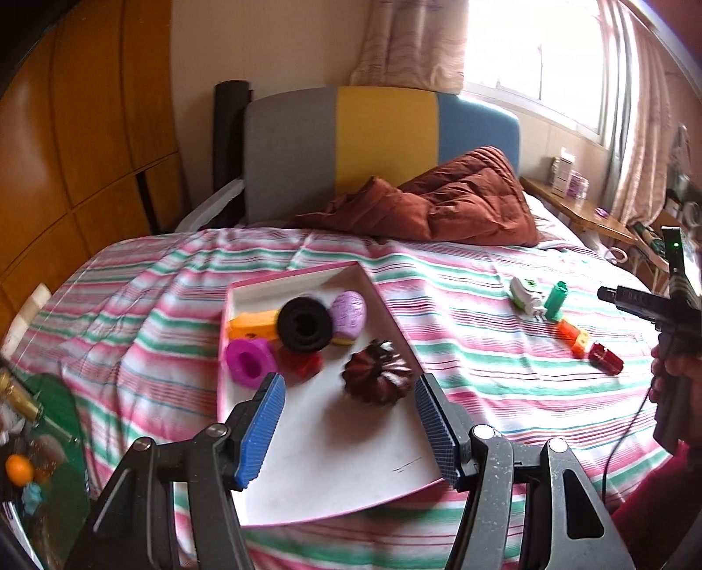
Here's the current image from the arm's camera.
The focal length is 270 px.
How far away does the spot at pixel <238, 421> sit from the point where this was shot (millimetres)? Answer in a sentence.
The range from the camera to the spot at pixel <238, 421> is 80 millimetres.
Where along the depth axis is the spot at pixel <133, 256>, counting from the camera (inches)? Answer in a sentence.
The spot at pixel <133, 256> lies at roughly 19.7 inches from the camera.
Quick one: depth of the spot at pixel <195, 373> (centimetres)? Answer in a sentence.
Measured from the camera, the spot at pixel <195, 373> is 27.2 centimetres away.
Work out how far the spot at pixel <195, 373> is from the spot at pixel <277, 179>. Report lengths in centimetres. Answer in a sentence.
Taking depth into account, the spot at pixel <195, 373> and the spot at pixel <277, 179> are 88.8 centimetres apart.
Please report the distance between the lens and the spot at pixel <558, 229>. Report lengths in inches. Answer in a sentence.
In camera coordinates, the spot at pixel <558, 229> has a depth of 22.5 inches.
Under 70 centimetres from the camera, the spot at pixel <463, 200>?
yes
